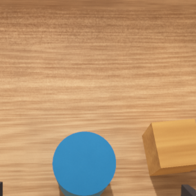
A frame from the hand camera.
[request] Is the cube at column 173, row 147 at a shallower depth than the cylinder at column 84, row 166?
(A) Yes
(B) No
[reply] (B) No
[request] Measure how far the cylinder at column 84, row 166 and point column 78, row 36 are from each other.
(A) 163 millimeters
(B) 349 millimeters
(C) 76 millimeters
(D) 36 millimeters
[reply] (A) 163 millimeters
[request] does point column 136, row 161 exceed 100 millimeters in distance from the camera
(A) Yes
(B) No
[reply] (A) Yes
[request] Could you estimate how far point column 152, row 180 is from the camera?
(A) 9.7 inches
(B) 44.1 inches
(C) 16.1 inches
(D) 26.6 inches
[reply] (A) 9.7 inches
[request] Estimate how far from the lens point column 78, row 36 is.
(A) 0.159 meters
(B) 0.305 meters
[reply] (B) 0.305 meters
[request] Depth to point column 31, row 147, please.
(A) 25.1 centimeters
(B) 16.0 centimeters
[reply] (A) 25.1 centimeters
